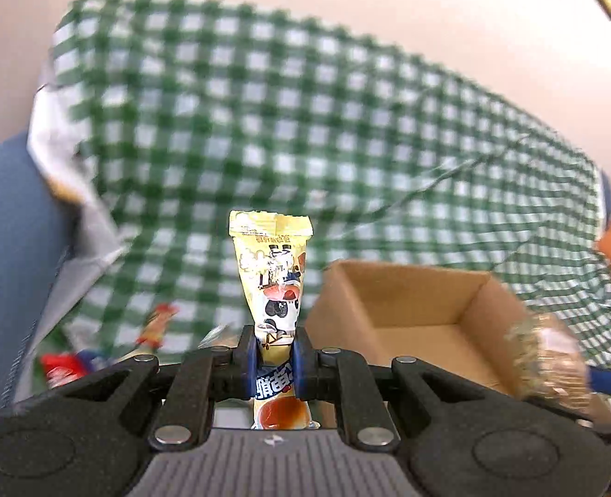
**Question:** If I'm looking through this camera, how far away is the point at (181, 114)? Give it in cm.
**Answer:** 46.3 cm

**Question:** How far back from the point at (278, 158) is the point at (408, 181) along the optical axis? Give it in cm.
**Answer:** 10.4 cm

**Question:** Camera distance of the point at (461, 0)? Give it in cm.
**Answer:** 67.1 cm

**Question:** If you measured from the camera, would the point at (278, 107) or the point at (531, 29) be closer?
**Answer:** the point at (278, 107)

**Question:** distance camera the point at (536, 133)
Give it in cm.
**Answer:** 80.3 cm

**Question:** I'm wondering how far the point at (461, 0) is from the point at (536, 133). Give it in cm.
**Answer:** 42.8 cm

